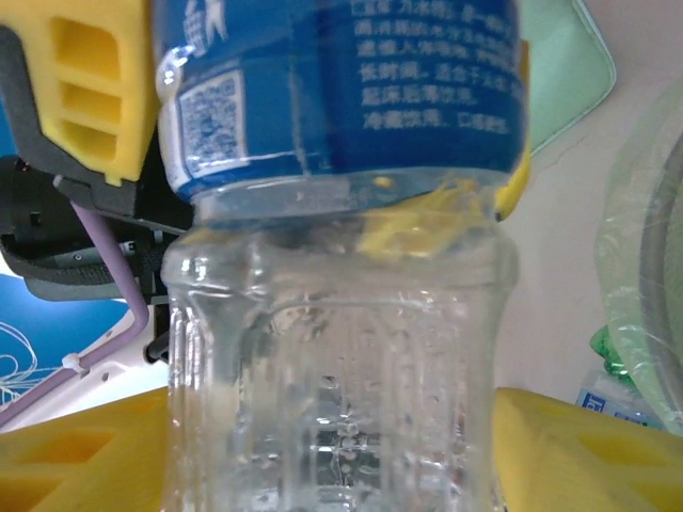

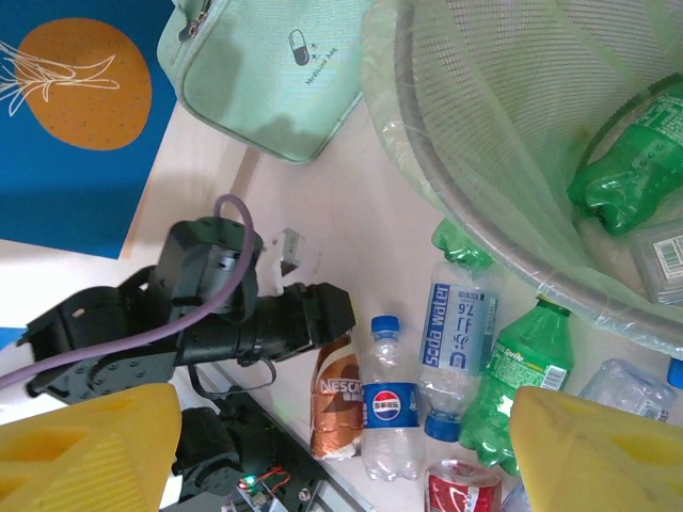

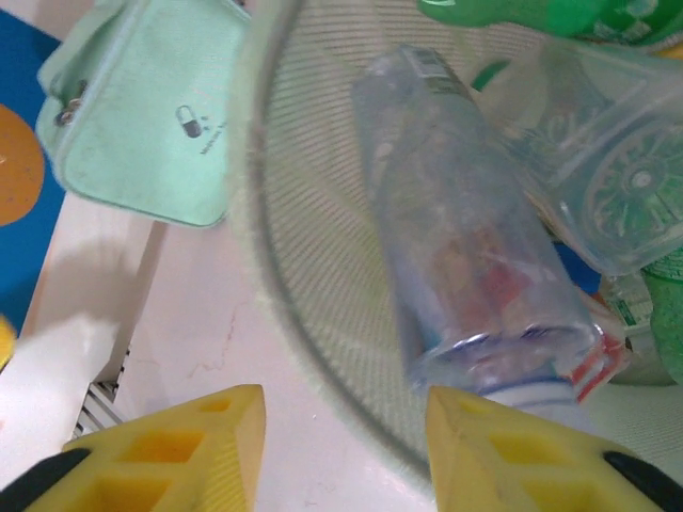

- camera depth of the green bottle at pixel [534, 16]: 162 mm
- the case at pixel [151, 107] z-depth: 425 mm
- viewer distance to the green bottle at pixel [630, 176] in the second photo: 316 mm
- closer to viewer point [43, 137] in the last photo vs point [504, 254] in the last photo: point [504, 254] in the last photo
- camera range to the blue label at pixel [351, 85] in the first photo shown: 47 mm
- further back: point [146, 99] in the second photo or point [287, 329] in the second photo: point [146, 99] in the second photo
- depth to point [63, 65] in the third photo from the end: 70 mm
